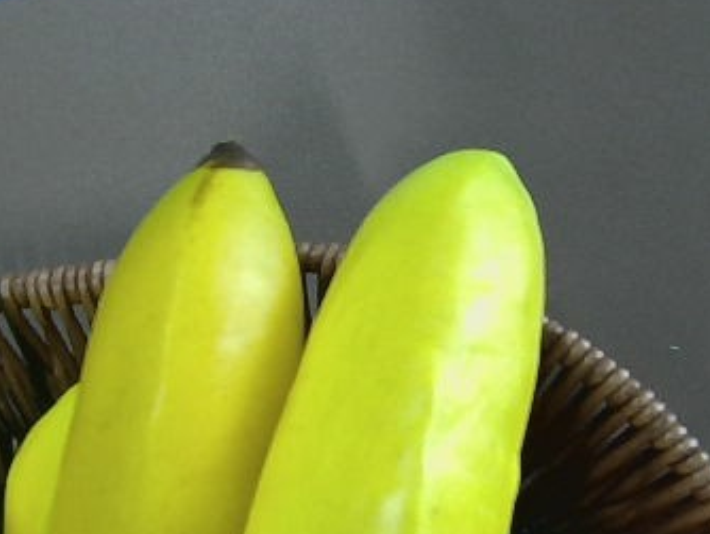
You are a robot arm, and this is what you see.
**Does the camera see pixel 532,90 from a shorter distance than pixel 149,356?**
no

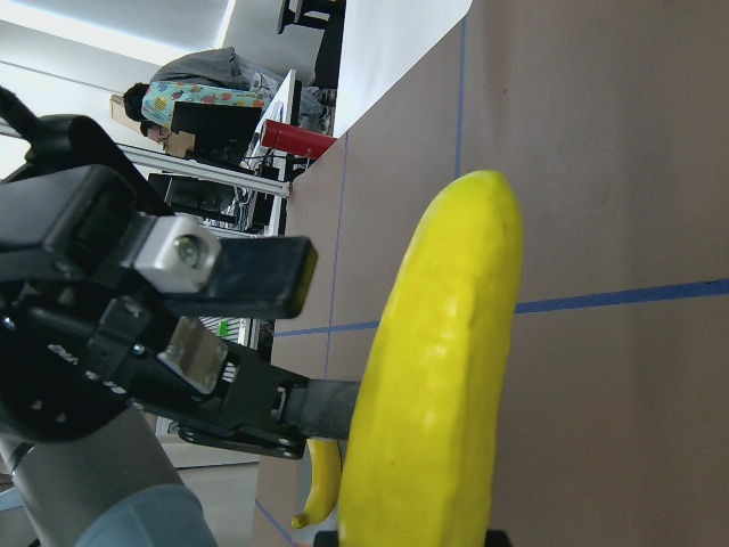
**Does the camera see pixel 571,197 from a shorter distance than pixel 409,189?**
yes

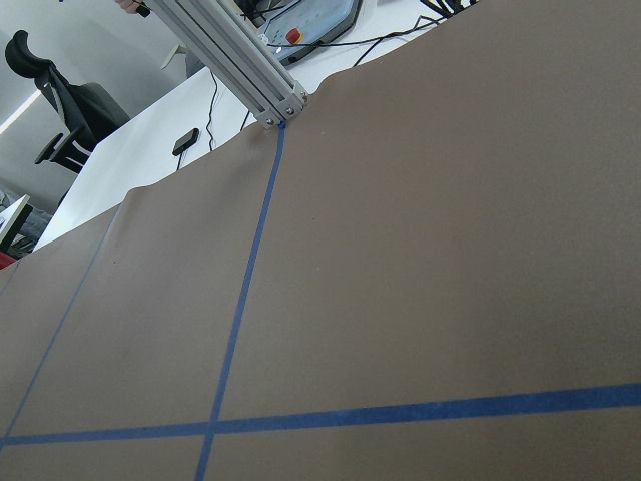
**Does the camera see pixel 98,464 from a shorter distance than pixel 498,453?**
no

